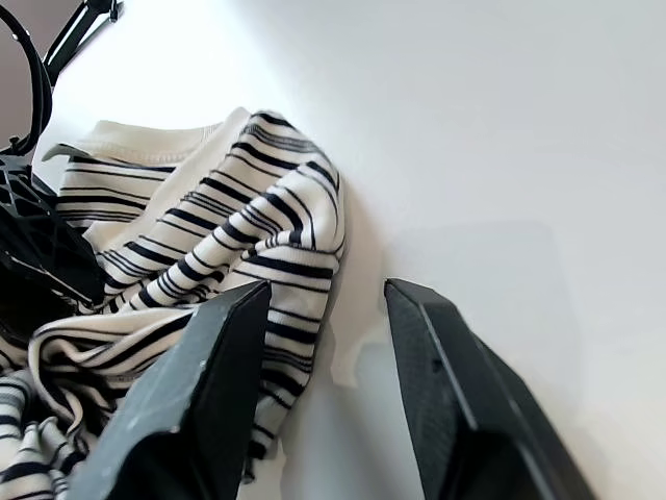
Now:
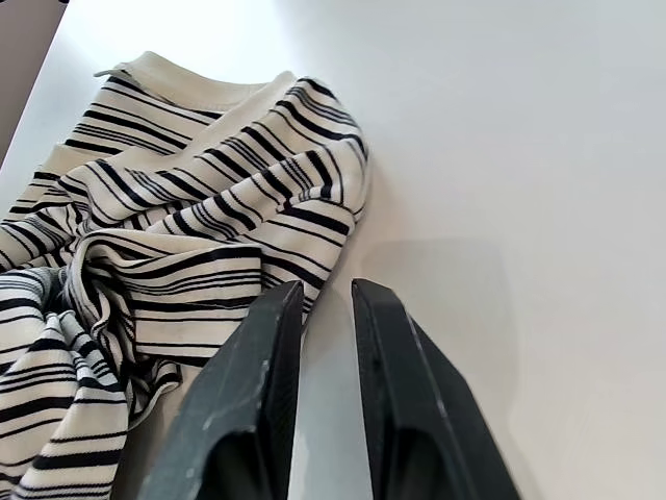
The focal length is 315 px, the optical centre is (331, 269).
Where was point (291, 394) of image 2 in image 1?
on the gripper
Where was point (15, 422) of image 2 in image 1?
out of view
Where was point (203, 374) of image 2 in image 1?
on the gripper
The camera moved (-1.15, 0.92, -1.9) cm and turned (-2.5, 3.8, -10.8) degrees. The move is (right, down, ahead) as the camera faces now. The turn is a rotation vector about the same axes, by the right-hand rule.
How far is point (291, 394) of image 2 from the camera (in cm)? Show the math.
Match in image 1: it moves with the camera, so can't triangulate
Estimated depth ≈ 7.8 cm
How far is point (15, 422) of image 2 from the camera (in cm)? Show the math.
Match in image 1: out of view, so can't triangulate
Estimated depth ≈ 10.5 cm
